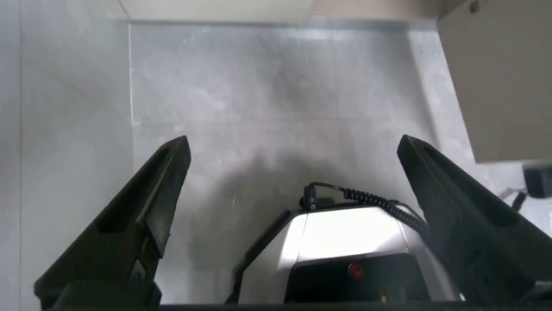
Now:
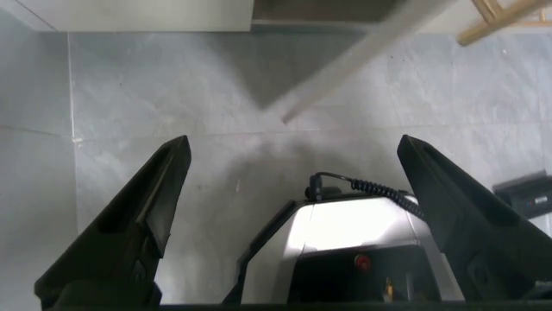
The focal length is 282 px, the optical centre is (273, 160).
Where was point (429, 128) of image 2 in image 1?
[455, 119]
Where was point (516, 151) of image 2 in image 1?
hidden
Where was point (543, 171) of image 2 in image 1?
out of view
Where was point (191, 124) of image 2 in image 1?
[241, 111]
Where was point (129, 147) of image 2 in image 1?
[183, 131]
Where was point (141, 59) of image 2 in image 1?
[195, 49]
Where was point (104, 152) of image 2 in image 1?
[160, 136]
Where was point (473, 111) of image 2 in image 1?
hidden
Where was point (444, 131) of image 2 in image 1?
hidden
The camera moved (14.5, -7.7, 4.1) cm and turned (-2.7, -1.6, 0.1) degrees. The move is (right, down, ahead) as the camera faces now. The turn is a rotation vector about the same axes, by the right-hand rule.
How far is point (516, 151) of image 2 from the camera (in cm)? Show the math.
Match in image 1: hidden, so can't triangulate
Estimated depth ≈ 86.1 cm
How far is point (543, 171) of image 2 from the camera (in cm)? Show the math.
Match in image 1: out of view, so can't triangulate
Estimated depth ≈ 87.1 cm
